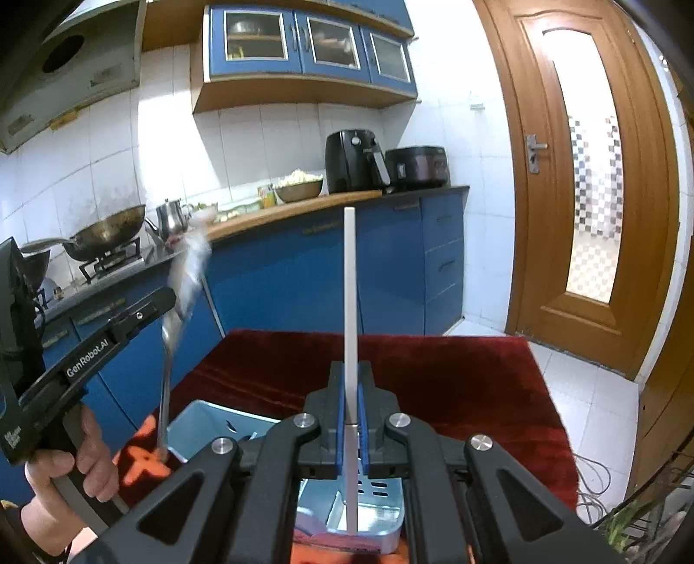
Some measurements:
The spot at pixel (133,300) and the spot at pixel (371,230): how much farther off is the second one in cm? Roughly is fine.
Compared with the spot at pixel (133,300), the spot at pixel (371,230) is farther from the lens by 41 cm.
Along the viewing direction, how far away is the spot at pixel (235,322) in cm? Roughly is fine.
From the viewpoint of this photo, the spot at pixel (235,322) is 66 cm away.
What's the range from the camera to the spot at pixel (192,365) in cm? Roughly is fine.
From the lens, the spot at pixel (192,365) is about 60 cm away.
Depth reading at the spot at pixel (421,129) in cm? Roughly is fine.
The spot at pixel (421,129) lies at roughly 122 cm from the camera.
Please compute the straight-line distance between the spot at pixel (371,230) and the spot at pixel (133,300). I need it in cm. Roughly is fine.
A string stretched from the spot at pixel (371,230) to the spot at pixel (133,300) would measure 74 cm.
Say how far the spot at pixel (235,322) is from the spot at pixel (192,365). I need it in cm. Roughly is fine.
The distance separating the spot at pixel (235,322) and the spot at pixel (192,365) is roughly 17 cm.
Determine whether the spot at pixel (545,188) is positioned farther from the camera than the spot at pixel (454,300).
nope
